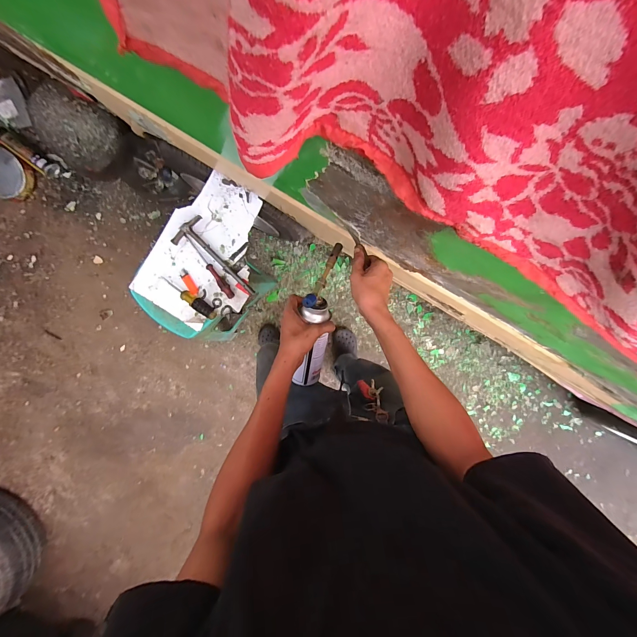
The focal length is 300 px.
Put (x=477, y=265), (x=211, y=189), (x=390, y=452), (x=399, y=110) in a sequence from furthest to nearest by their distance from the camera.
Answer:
(x=211, y=189), (x=477, y=265), (x=390, y=452), (x=399, y=110)

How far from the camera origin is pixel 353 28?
0.633 feet

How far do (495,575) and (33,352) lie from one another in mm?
1720

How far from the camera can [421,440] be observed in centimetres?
42.0

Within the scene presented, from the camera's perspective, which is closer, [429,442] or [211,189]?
[429,442]

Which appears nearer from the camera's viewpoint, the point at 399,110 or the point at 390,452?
the point at 399,110

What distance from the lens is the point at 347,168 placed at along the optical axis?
1.246ft

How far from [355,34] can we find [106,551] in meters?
2.054

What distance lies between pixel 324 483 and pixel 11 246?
1627mm

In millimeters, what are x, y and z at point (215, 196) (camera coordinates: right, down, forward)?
(-271, -321, 788)

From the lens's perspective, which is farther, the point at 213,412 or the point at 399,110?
the point at 213,412

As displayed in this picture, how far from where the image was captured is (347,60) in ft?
0.736

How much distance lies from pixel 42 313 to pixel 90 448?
0.629m

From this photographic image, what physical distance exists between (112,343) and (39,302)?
33.8 centimetres

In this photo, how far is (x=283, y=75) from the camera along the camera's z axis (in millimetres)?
195

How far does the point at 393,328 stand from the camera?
462 millimetres

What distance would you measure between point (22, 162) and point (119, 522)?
158.5cm

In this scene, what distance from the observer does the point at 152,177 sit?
120.8 centimetres

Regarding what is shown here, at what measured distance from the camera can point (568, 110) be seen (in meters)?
0.196

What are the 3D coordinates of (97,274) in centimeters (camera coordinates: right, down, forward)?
(-93.4, -18.5, 126.3)

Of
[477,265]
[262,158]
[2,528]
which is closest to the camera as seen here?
[262,158]

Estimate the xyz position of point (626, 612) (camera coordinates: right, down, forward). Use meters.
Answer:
(0.177, 0.169, 0.172)

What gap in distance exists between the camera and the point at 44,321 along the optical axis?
1.276 m
